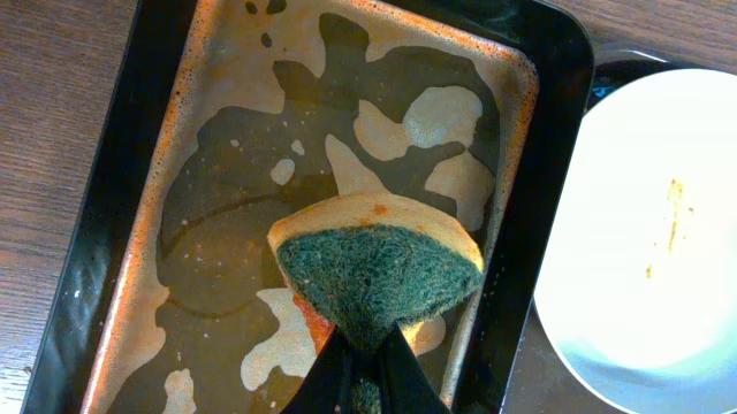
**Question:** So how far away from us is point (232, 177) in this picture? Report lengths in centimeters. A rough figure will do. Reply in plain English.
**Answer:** From where the picture was taken, point (232, 177) is about 18 cm away.

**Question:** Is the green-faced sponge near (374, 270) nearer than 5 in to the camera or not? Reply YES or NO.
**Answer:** YES

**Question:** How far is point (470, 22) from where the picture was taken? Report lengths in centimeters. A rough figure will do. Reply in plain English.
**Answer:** Along the camera's viewing axis, point (470, 22) is 19 cm out.

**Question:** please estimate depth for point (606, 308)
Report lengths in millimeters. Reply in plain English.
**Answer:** The distance between the lens and point (606, 308) is 212 mm.

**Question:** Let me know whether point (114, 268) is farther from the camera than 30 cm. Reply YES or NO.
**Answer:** NO

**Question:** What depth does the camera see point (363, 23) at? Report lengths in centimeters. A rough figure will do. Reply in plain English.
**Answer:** The depth of point (363, 23) is 19 cm.

